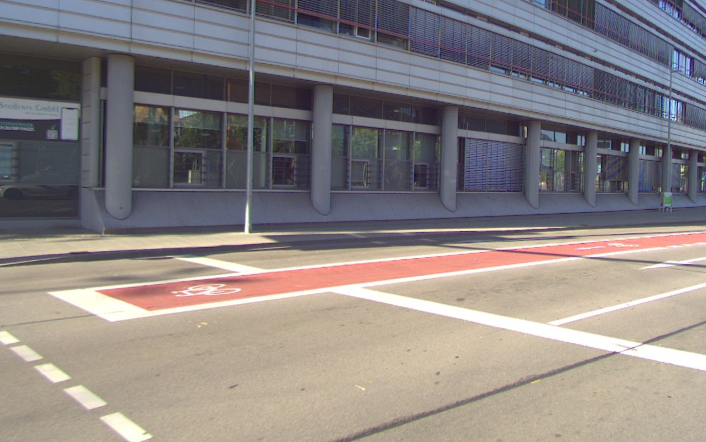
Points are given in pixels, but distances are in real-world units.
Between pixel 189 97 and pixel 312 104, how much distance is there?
4.06 meters

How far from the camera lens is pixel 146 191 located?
14.9m

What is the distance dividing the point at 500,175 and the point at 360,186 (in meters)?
7.92

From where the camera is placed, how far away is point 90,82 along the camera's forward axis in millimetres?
14140

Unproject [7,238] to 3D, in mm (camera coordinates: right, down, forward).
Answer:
(-7376, 346, 12299)

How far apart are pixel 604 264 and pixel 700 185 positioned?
3717cm

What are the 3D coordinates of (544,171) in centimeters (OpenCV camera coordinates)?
(952, -235, 2726)

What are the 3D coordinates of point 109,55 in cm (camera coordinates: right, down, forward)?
(-596, -390, 1373)

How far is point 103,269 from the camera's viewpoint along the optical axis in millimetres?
9647

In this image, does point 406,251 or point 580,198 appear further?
point 580,198

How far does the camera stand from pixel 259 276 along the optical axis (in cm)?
905

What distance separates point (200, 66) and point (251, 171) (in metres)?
3.28

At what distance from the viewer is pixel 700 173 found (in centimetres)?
4106

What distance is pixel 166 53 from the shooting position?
45.9 feet

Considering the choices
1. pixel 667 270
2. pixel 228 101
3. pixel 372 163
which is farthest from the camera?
pixel 372 163

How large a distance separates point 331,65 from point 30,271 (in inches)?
399

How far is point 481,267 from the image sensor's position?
10.4m

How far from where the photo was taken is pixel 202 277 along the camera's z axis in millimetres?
8848

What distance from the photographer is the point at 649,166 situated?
3581 centimetres

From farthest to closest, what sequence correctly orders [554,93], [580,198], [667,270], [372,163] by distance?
[580,198] > [554,93] > [372,163] > [667,270]

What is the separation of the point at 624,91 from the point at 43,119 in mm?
27846

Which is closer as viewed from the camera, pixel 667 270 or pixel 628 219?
pixel 667 270

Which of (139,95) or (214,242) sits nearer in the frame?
(214,242)
